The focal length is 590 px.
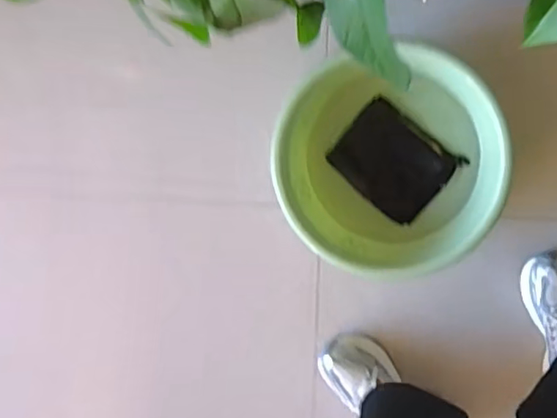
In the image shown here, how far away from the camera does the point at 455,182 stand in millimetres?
965

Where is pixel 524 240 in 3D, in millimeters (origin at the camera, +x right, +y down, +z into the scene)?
(439, 57, 989)

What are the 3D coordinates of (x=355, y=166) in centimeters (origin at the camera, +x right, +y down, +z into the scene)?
(13.8, -7.4, 100.5)

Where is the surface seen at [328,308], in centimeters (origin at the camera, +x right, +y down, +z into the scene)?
(10.0, 17.6, 108.6)

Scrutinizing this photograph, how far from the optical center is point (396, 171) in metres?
0.983

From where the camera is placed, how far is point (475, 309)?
3.394 feet

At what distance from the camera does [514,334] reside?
3.296 ft

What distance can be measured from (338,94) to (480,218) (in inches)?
12.13

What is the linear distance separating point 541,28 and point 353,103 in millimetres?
647

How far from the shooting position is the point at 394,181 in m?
0.984

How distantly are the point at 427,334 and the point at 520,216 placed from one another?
27.4cm

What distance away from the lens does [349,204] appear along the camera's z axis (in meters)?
1.004

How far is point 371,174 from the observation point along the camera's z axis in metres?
0.998

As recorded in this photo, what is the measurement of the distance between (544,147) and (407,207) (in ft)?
0.858

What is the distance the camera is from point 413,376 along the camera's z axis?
3.510 ft

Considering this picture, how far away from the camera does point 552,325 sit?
90.7cm
